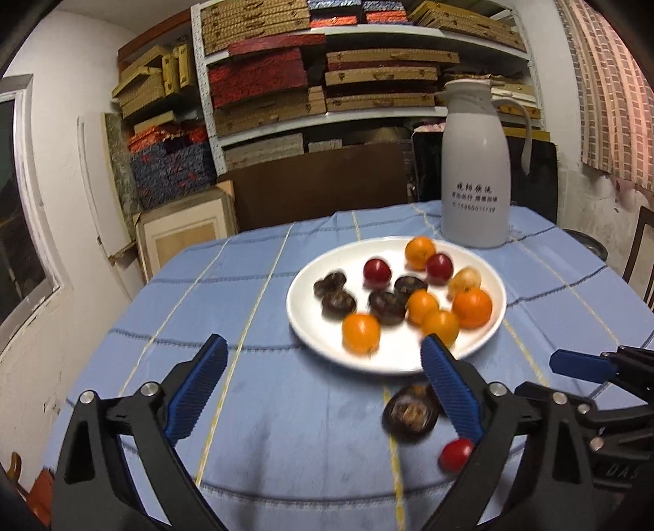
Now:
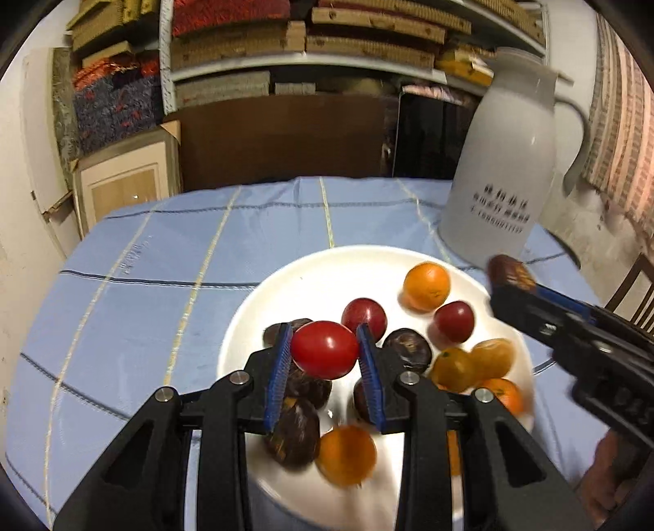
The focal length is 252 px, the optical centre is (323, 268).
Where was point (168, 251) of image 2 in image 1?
[244, 262]
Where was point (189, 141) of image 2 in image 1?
[242, 198]
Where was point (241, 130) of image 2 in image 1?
[286, 185]
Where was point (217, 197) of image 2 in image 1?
[276, 230]
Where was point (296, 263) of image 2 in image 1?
[334, 250]
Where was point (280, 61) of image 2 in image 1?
[309, 123]
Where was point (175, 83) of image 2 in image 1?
[223, 148]
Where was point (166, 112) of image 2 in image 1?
[219, 174]
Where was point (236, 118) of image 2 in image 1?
[280, 175]
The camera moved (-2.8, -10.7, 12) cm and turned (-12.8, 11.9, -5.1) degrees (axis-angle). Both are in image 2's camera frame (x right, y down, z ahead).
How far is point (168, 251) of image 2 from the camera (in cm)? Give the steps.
In image 1: (244, 262)
Lens distortion: too large to triangulate
Estimated depth ≈ 30.0 cm
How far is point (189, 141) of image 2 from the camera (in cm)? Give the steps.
In image 1: (242, 198)
Lens distortion: too large to triangulate
Estimated depth ≈ 79.7 cm
